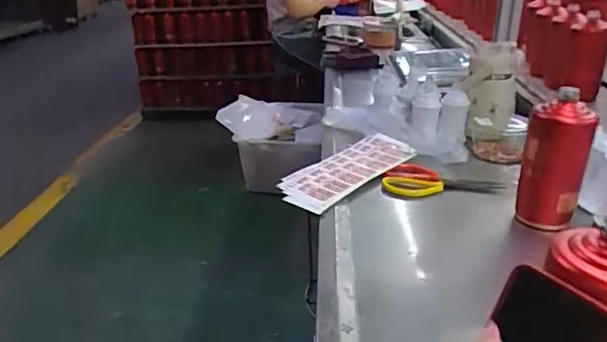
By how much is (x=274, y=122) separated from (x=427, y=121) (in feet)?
4.589

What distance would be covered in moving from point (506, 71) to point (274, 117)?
4.669 feet

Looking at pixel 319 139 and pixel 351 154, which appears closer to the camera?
pixel 351 154

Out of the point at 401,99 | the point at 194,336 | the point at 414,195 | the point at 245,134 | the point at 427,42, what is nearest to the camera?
the point at 414,195

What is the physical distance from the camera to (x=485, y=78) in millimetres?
1072

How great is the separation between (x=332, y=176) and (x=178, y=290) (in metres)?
0.920

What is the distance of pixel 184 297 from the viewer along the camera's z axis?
1.574 metres

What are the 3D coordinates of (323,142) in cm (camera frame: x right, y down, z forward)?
(8.2, -12.1, 219.2)

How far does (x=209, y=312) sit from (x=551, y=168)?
3.557 ft

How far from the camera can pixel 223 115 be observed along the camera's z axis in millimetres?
2362

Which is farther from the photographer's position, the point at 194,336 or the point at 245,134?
the point at 245,134

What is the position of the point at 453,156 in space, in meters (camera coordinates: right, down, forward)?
(0.295, -0.028, 1.033)

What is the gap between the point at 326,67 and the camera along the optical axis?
174.2 centimetres

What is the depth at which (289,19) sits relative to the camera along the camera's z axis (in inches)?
104.40

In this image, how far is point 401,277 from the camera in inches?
41.33

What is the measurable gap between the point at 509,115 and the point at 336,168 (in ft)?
1.329

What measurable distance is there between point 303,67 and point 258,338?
1.495 m

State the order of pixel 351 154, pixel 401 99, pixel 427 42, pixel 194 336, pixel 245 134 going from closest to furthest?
pixel 351 154 < pixel 401 99 < pixel 194 336 < pixel 427 42 < pixel 245 134

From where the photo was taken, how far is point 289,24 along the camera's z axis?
2.722 m

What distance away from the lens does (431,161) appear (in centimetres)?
101.3

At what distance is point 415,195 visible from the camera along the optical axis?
869 mm

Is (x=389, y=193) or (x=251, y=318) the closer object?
(x=389, y=193)

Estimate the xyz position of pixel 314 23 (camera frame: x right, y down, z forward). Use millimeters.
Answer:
(55, -723, 2554)
